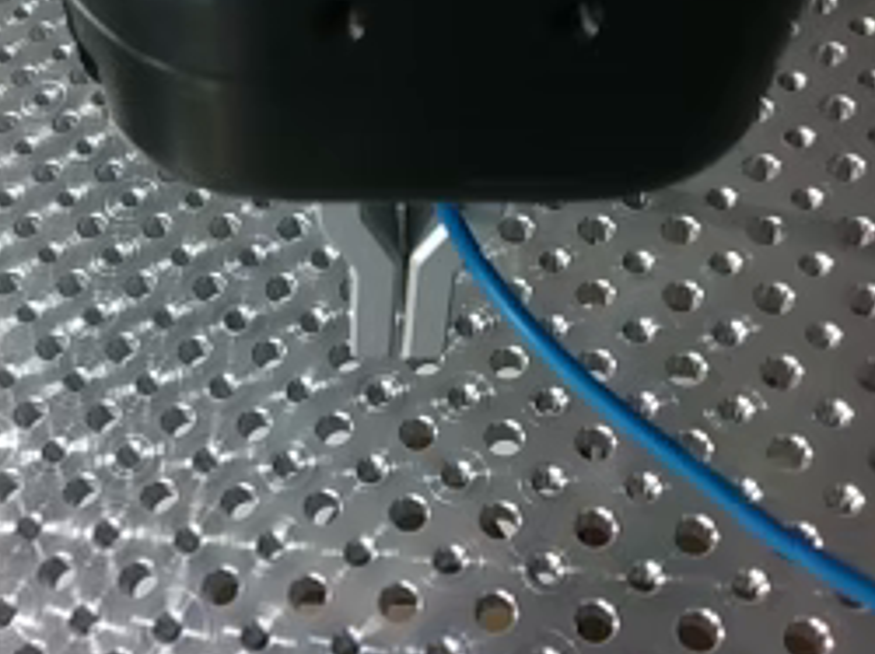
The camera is 22.7 cm above the table.
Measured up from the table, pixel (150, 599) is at 0.0 cm.
